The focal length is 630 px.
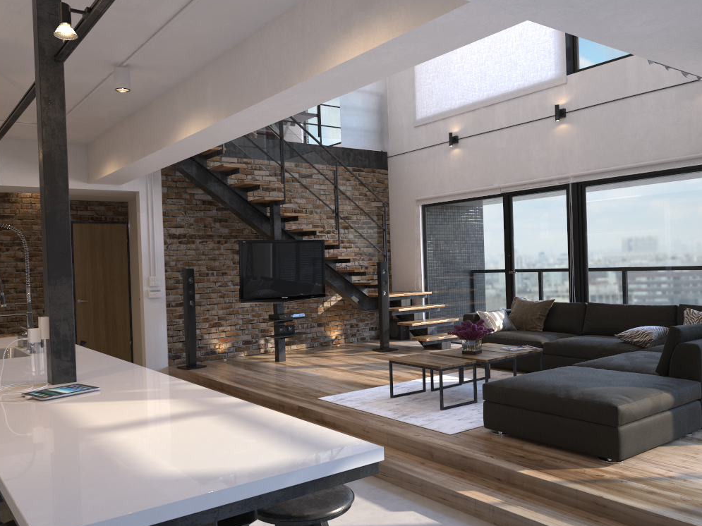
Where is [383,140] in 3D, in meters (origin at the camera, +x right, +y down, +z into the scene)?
(0.51, -1.92, 9.83)

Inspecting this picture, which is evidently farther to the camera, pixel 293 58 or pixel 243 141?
pixel 243 141

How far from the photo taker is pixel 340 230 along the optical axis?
26.8 ft

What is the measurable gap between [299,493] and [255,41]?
3186 millimetres

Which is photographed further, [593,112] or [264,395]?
[593,112]

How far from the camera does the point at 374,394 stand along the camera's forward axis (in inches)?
221

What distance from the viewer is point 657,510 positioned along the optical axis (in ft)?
9.40

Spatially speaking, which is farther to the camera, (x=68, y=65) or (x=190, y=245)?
(x=190, y=245)

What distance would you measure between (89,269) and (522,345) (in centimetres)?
617

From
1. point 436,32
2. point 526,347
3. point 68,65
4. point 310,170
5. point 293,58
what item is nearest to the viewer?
point 436,32

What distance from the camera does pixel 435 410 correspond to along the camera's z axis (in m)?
4.92

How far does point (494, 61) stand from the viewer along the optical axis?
8156 millimetres

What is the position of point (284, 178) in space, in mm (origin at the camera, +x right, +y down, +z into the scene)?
(-807, -1026, 7635)

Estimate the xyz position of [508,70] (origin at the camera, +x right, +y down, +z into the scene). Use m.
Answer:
(2.00, -2.44, 7.98)

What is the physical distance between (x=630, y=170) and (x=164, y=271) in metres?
5.51

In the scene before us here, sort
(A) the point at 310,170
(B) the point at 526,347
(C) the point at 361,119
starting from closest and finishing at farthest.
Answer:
(B) the point at 526,347 → (A) the point at 310,170 → (C) the point at 361,119

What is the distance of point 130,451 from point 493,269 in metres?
7.16

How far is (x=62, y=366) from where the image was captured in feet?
8.95

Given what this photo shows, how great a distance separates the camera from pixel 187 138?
4.95 m

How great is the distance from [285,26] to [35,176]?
4.51 metres

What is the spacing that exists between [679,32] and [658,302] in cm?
476

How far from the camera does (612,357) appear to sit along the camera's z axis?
4.93 m

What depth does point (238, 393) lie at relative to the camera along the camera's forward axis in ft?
20.4
